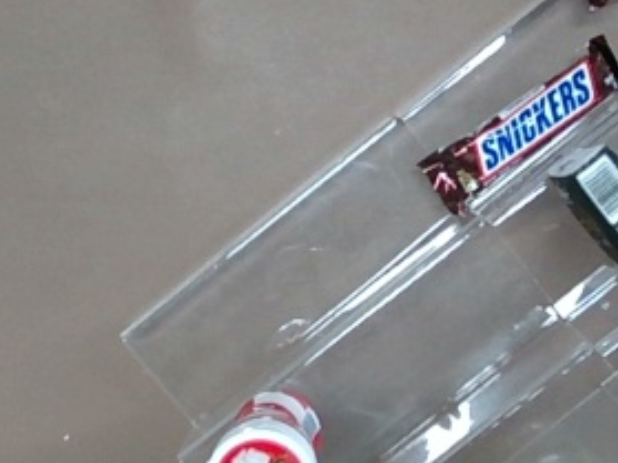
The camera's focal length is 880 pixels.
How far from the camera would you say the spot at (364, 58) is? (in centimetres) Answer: 58.6 centimeters
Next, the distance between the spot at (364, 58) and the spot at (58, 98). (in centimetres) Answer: 20.3 centimeters
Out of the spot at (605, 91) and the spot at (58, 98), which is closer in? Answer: The spot at (605, 91)
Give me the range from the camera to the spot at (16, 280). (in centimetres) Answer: 60.7 centimeters
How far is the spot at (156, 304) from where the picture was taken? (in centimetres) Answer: 59.9 centimeters
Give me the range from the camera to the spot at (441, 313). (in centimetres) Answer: 59.1 centimeters
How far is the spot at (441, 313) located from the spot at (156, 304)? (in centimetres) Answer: 19.2 centimeters
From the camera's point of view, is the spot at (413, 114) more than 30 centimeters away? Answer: Yes
